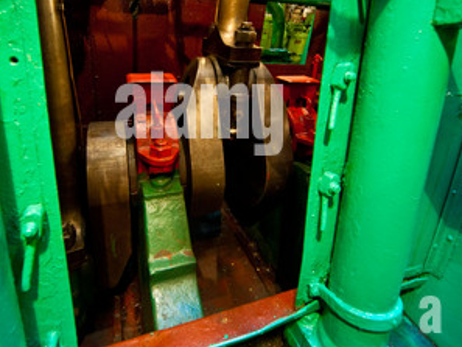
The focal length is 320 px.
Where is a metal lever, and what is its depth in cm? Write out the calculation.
Pixel: (30, 241)
Opposite edges: (25, 291), (36, 204)
Size in the image = sqrt((36 - 25)**2 + (291 - 204)**2) = 88 px
Physical size ~ 14.3 cm
Distance from the camera = focal length * physical size / size in the image = 320 * 14.3 / 88 = 52.0 cm
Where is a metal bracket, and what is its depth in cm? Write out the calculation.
Pixel: (358, 313)
Opposite edges: (308, 290), (397, 325)
Size in the image = sqrt((397 - 308)**2 + (325 - 290)**2) = 96 px
Physical size ~ 19.5 cm
Distance from the camera = focal length * physical size / size in the image = 320 * 19.5 / 96 = 65.0 cm
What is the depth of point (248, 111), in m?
1.09
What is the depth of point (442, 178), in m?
0.75
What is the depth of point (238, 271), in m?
1.25
